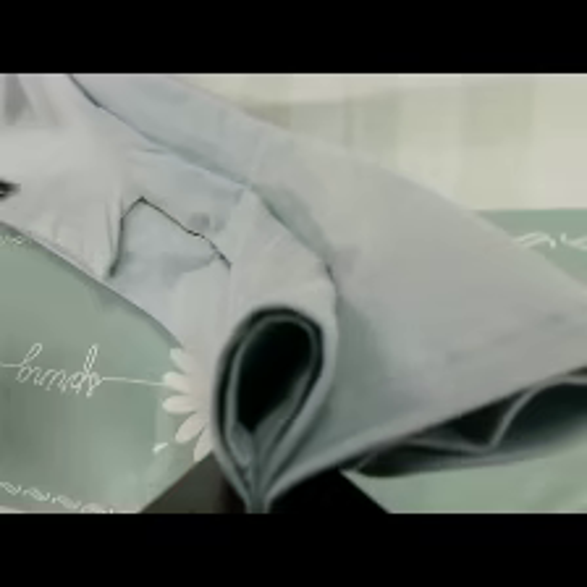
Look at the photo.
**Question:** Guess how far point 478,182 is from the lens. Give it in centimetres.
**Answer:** 37.1

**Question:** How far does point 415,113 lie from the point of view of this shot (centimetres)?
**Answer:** 38.7

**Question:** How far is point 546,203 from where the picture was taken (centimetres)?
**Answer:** 35.6

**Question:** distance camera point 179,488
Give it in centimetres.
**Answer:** 14.3

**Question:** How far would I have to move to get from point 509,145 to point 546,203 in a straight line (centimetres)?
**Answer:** 4.1

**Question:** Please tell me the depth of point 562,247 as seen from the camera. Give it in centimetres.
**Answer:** 35.2

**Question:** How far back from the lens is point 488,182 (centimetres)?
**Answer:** 36.8

